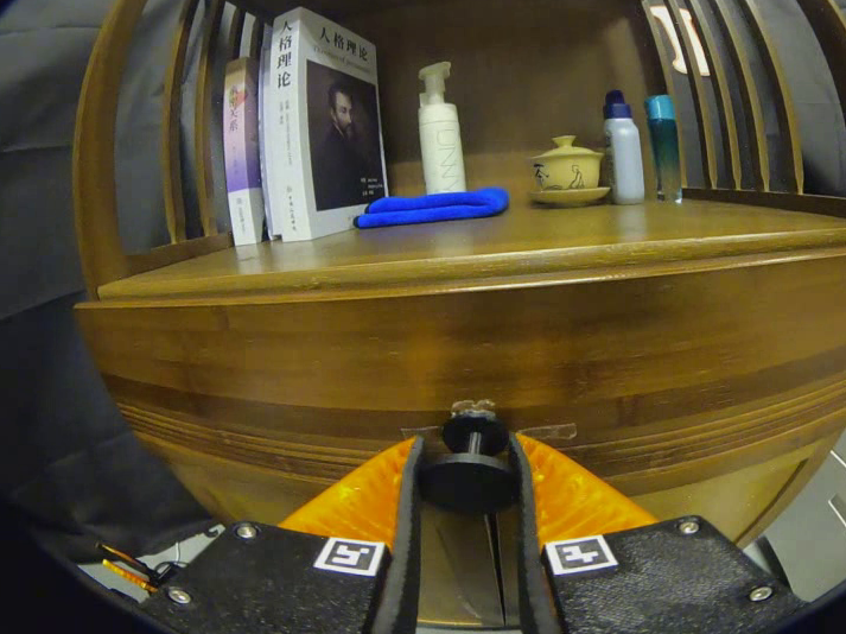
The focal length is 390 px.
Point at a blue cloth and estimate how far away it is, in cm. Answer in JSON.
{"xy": [472, 203], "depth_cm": 33.7}
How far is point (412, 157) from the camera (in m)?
0.472
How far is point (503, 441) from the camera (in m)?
0.148
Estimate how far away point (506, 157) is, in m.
0.465
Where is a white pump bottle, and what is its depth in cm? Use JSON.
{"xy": [436, 112], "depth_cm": 36.3}
